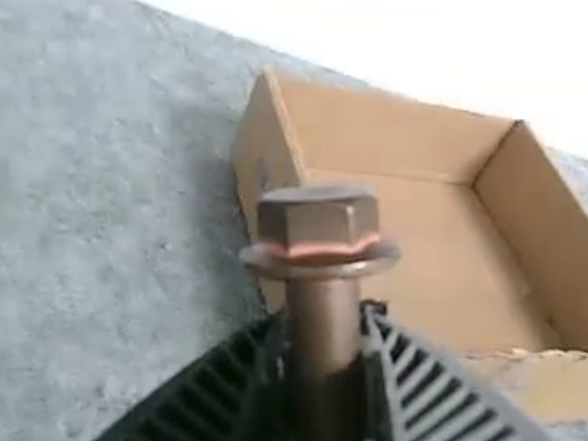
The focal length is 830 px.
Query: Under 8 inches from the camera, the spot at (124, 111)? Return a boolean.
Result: False
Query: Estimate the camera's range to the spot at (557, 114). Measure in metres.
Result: That's 0.517 metres.
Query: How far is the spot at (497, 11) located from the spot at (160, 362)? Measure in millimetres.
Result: It's about 297 millimetres.
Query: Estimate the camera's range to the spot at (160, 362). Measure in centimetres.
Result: About 29.7 centimetres from the camera.
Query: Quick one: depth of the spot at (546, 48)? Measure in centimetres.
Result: Around 48.9 centimetres.
